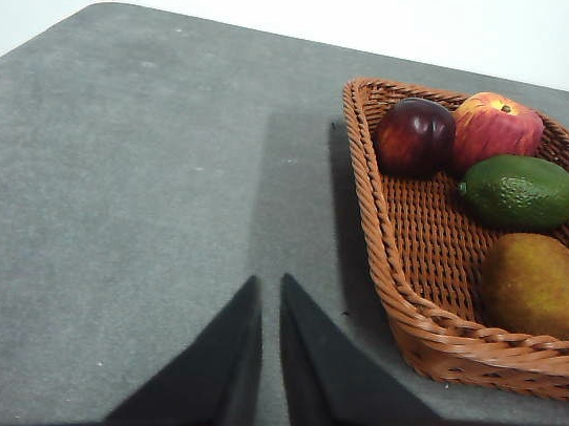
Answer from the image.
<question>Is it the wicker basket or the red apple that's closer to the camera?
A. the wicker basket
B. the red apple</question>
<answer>A.</answer>
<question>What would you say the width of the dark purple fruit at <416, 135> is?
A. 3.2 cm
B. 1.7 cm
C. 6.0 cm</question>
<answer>C.</answer>
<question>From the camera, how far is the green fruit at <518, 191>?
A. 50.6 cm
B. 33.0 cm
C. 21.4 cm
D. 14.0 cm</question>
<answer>B.</answer>
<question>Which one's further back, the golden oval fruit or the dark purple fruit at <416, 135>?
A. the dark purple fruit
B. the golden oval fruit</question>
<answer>A.</answer>
